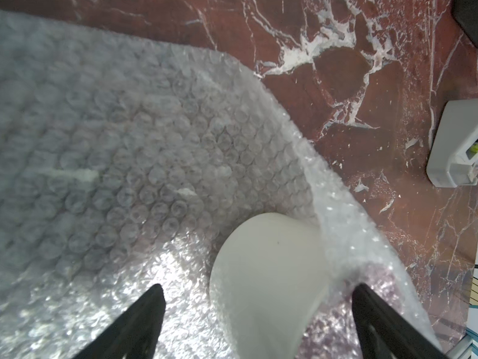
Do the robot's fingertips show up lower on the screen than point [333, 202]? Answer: Yes.
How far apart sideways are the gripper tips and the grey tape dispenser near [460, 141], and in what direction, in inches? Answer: For the grey tape dispenser near [460, 141]: 10.8in right.
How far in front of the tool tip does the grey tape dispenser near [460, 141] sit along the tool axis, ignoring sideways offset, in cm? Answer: 20.2cm forward.
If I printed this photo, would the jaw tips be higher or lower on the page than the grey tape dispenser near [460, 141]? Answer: The jaw tips are lower in the photo.
